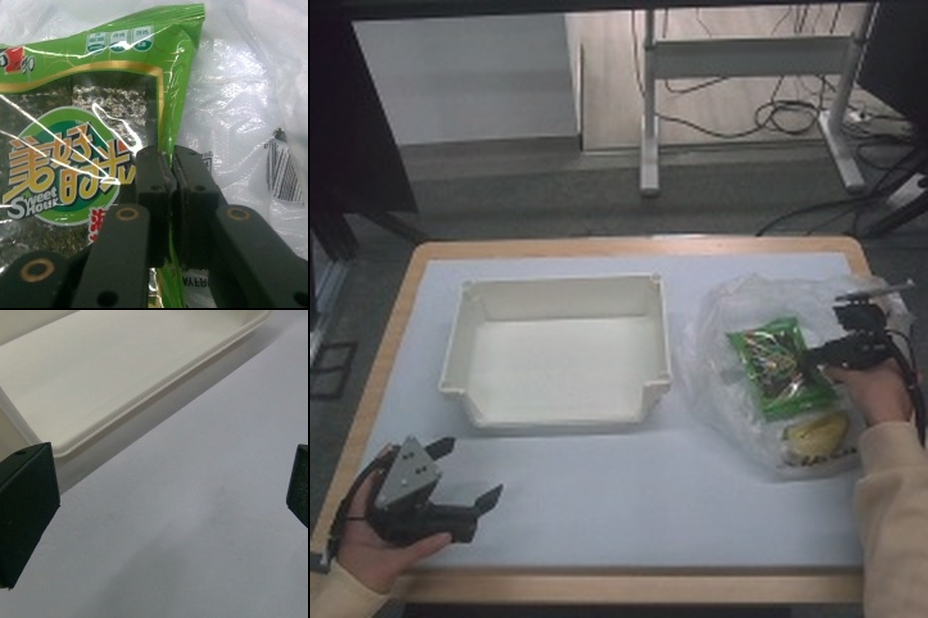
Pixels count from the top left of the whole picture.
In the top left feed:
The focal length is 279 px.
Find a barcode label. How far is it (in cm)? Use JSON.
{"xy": [281, 169], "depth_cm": 10.8}
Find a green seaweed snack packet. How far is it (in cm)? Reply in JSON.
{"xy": [63, 159], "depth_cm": 10.7}
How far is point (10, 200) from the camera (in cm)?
10.9
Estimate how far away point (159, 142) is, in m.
0.102
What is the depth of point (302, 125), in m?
0.108
